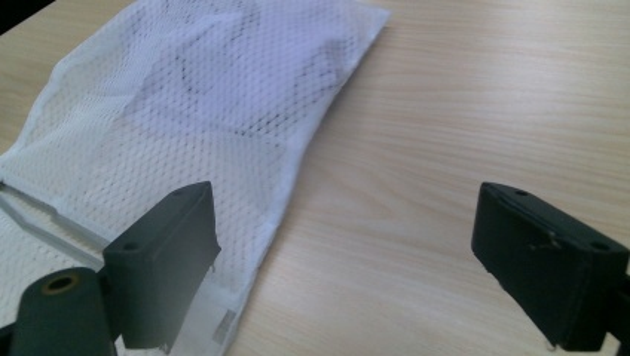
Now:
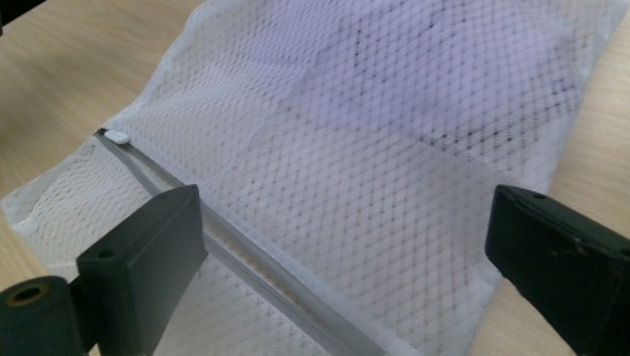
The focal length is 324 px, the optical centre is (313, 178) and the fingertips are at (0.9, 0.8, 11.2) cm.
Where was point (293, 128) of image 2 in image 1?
[128, 139]
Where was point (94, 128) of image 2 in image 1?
out of view
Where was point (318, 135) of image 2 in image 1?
[149, 141]
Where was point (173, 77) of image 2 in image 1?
[44, 122]
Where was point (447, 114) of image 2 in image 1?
[244, 109]
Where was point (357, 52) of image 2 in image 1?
[176, 74]
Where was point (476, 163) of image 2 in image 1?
[264, 140]
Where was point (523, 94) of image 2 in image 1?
[297, 85]
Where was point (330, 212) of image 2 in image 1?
[154, 196]
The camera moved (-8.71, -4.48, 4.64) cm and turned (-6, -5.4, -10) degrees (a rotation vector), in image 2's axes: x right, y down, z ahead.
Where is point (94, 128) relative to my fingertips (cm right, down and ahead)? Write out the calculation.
In image 1: out of view, so can't triangulate
Depth: about 26.0 cm
Right of the camera: about -17.8 cm
Down from the camera: about -4.1 cm
From the fingertips = (right, down, depth) - fingertips = (-17.8, -4.1, 26.0) - (0.9, 0.8, 11.2) = (-18.7, -4.9, 14.8) cm
Between the fingers? no
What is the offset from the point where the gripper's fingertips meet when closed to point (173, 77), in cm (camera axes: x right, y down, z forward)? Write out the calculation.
In image 1: (44, 122)
Lens distortion: small
With the camera's turn undone = (44, 122) rotated by (6, 5.4, 10) degrees = (101, 50)
Parallax in x = 101 - 173 = -72 px
Pixels from centre = 101 - 313 = -212 px
Depth = (focal length * move right - pixels from centre * move ahead) / parallax = (324 * (-8.71) - (-212) * 4.64) / (-72) = (-2822.04 - (-983.68)) / (-72) = -1838.36 / (-72) = 25.5 cm
Right of the camera: about -11.2 cm
Down from the camera: about -8.1 cm
From the fingertips = (right, down, depth) - fingertips = (-11.2, -8.1, 25.5) - (0.9, 0.8, 11.2) = (-12.1, -8.9, 14.3) cm
Between the fingers? no
